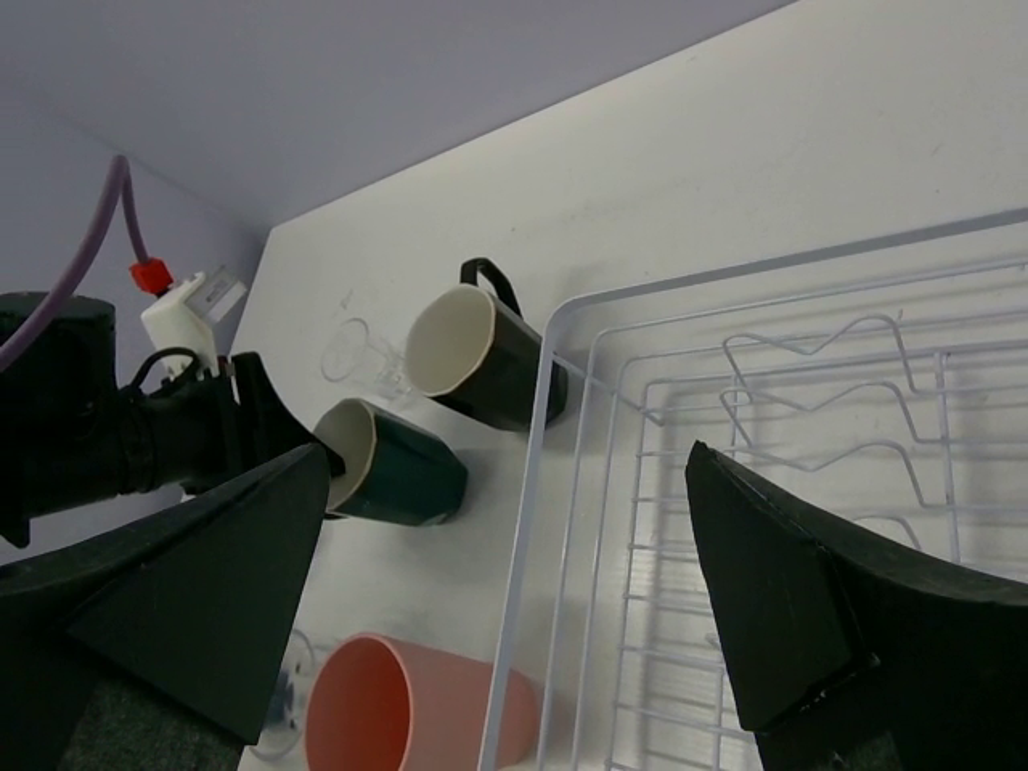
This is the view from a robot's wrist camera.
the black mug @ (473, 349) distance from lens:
16 inches
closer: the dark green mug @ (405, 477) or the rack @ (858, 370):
the rack
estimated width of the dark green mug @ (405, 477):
3 inches
